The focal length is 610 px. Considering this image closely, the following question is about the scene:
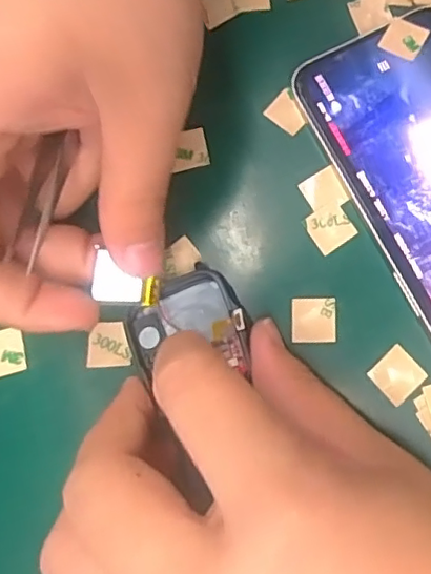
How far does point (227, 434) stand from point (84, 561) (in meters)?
0.046

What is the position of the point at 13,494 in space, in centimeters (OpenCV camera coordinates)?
(-6.3, 6.6, 22.8)

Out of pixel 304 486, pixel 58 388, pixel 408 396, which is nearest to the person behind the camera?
pixel 304 486

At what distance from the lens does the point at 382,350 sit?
210 mm

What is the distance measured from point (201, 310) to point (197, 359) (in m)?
0.054

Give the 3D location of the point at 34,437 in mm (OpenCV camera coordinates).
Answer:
(-58, 48, 228)

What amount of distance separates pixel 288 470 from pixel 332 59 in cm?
15.1

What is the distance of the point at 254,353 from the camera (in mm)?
202

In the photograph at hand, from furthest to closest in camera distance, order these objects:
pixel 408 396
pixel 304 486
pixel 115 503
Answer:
pixel 408 396 → pixel 115 503 → pixel 304 486

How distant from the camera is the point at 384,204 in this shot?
20.7cm

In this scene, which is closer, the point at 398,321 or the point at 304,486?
the point at 304,486

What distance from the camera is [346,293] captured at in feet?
0.708

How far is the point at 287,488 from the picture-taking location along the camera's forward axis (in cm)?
13.7

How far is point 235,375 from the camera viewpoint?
15.8 cm

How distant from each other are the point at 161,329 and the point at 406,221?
91 mm

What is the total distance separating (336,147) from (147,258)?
7.7cm

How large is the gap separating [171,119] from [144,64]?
17 mm

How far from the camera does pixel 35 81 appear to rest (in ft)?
0.528

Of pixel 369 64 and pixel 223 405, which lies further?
pixel 369 64

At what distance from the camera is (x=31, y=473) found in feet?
0.745

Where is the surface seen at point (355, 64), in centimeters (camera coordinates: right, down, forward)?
(5.2, -8.4, 21.5)

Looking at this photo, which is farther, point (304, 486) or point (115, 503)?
point (115, 503)

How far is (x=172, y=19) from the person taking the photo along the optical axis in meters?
0.164
